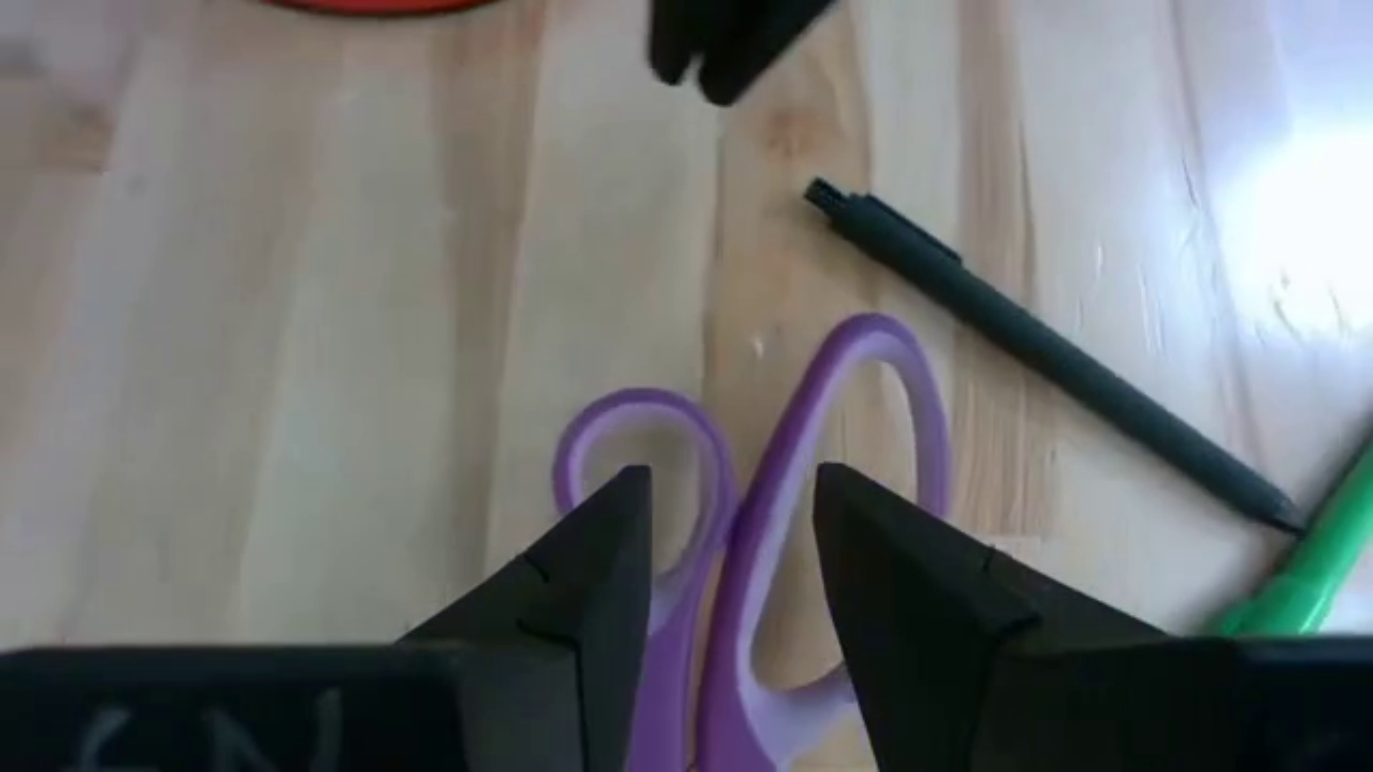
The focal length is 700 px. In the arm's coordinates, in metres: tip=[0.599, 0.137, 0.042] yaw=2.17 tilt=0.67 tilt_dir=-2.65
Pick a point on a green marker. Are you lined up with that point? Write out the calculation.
Green marker: pixel (1309, 569)
Spot straight below the gripper: (718, 532)
Error right in the picture ≈ 0.145 m
Error up in the picture ≈ -0.006 m
Picture right, in the arm's axes = (cos(yaw), sin(yaw)) = (cos(2.17), sin(2.17)) = (-0.564, 0.826)
Picture up, in the arm's axes = (-sin(yaw), cos(yaw)) = (-0.826, -0.564)
Move = error right × picture right + error up × picture up = 0.145 × (-0.564, 0.826) + (-0.006) × (-0.826, -0.564) = (-0.077, 0.123) m
New position = tip + move = (0.599, 0.137) + (-0.077, 0.123) = (0.522, 0.260) m
Length of the move = √((-0.077)² + 0.123²) = 0.145 m
Lined up (within 0.02 m)? 0.145 ≥ 0.02, so no
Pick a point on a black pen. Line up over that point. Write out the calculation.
Black pen: pixel (1030, 342)
Spot straight below the gripper: (718, 532)
Error right in the picture ≈ 0.080 m
Error up in the picture ≈ 0.048 m
Picture right, in the arm's axes = (cos(yaw), sin(yaw)) = (cos(2.17), sin(2.17)) = (-0.564, 0.826)
Picture up, in the arm's axes = (-sin(yaw), cos(yaw)) = (-0.826, -0.564)
Move = error right × picture right + error up × picture up = 0.080 × (-0.564, 0.826) + 0.048 × (-0.826, -0.564) = (-0.085, 0.039) m
New position = tip + move = (0.599, 0.137) + (-0.085, 0.039) = (0.514, 0.176) m
Length of the move = √((-0.085)² + 0.039²) = 0.094 m
Already lined up (within 0.02 m)? 0.094 ≥ 0.02, so no
